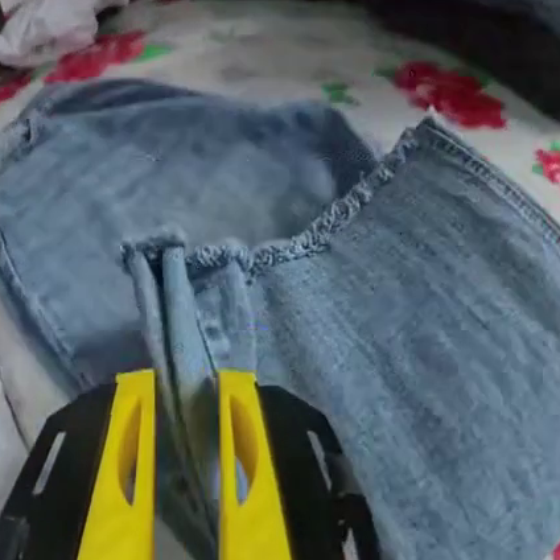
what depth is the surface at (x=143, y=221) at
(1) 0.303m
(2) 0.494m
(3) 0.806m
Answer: 1
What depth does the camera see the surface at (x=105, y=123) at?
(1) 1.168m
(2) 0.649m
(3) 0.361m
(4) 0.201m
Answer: 3
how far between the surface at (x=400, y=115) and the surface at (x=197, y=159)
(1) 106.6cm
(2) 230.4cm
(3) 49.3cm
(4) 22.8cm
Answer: 4
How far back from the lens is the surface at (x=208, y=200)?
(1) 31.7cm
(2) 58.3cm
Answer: 1
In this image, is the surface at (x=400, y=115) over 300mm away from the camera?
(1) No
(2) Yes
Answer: 2
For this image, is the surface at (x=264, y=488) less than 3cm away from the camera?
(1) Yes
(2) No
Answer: 2
